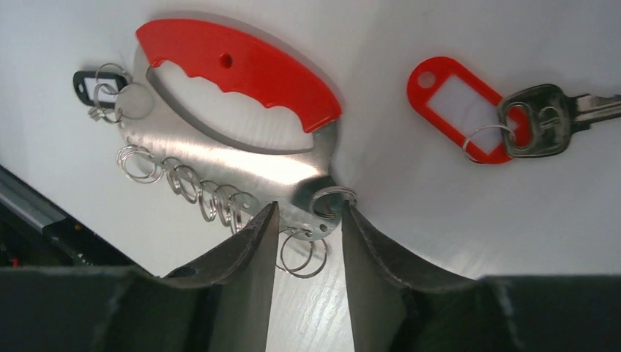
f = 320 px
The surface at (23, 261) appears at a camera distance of 31.1 cm.
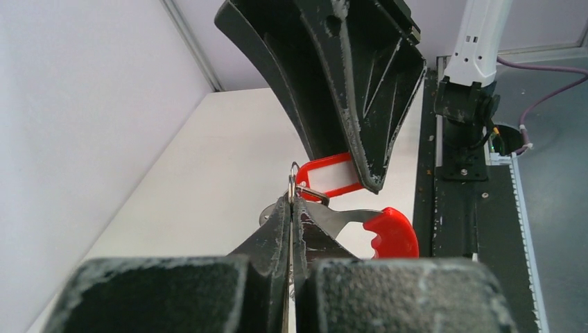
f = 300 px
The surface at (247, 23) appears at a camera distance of 15.7 cm.
